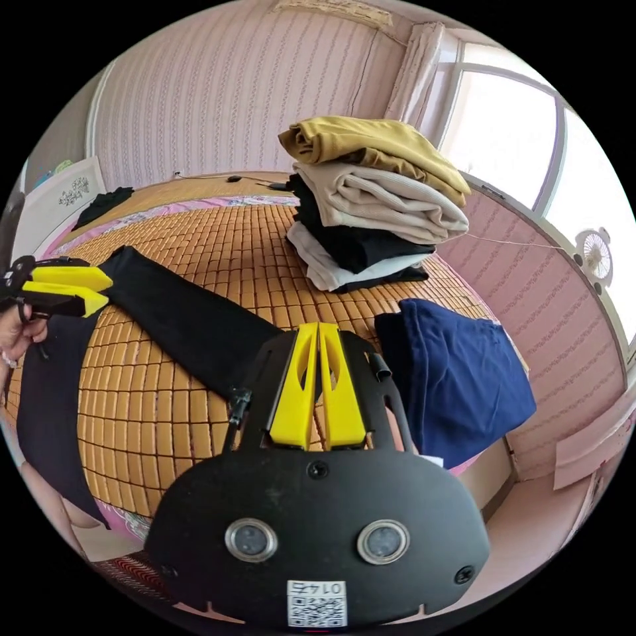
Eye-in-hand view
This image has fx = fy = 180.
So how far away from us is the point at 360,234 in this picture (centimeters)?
23.7 cm.

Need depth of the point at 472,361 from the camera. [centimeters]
19.9 cm.

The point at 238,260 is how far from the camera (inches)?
13.3 in.

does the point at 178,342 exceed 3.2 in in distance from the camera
Yep.

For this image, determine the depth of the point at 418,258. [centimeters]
35.9 cm.

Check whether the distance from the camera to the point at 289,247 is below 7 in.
Nope.

